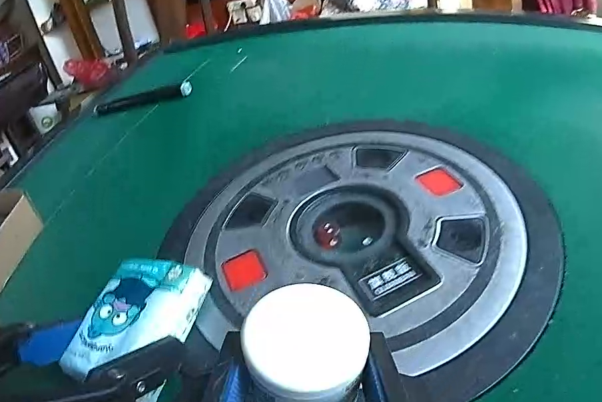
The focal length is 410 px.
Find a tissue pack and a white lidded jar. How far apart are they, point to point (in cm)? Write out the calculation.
Tissue pack: at (130, 319), depth ≈ 17.6 cm
White lidded jar: at (306, 365), depth ≈ 9.9 cm
Gap in the image plane ≈ 8.2 cm
Depth gap = 17.6 − 9.9 = 7.7 cm
Straight-line distance = √(gap in the image plane² + depth gap²) = √(8.2² + 7.7²) = 11.2 cm
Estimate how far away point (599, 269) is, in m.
0.17
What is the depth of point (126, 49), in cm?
87.3
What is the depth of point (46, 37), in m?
2.30
